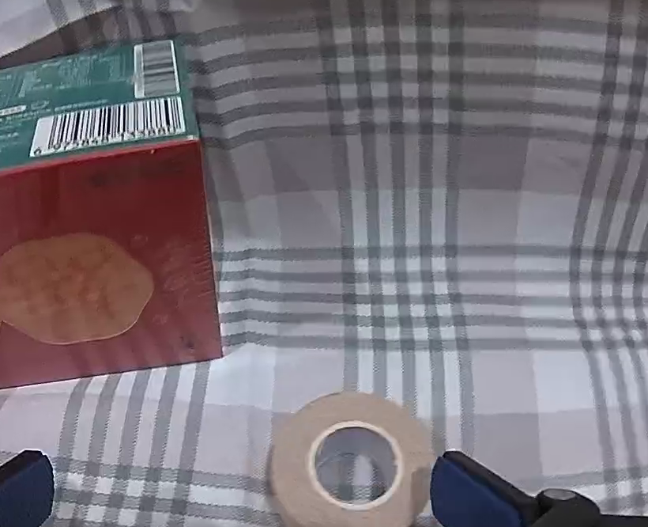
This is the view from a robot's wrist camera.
is the beige tape roll at (350, 472) further away than 0.4 meters from cam
(yes/no)
No.

how far the beige tape roll at (350, 472) from the red-and-green carton at (11, 271)
~0.123 meters.

From where the camera is, is the checked cloth at (476, 137) the more distant one compared to the spot at (179, 225)? (yes/no)
Yes.

The checked cloth at (476, 137) to the spot at (50, 370), how far?
~0.173 meters.

